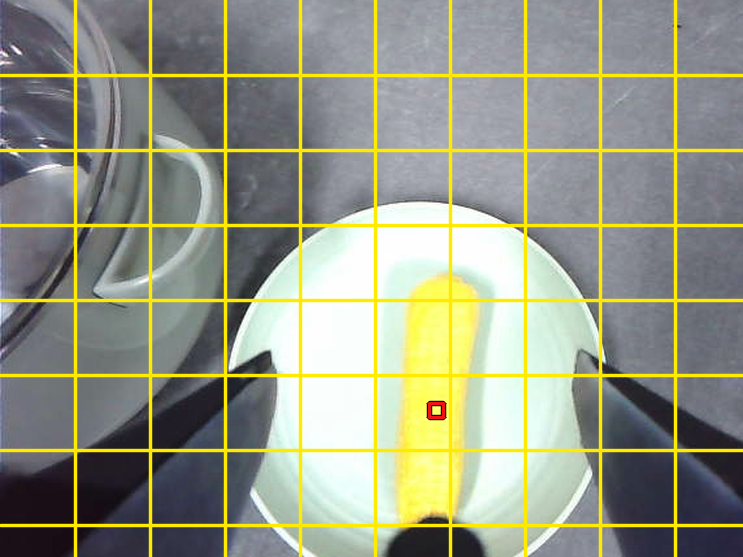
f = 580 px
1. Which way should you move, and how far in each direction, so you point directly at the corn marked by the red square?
0.6 centimetres to the right, 10.4 centimetres down
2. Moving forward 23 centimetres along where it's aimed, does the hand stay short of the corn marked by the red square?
No
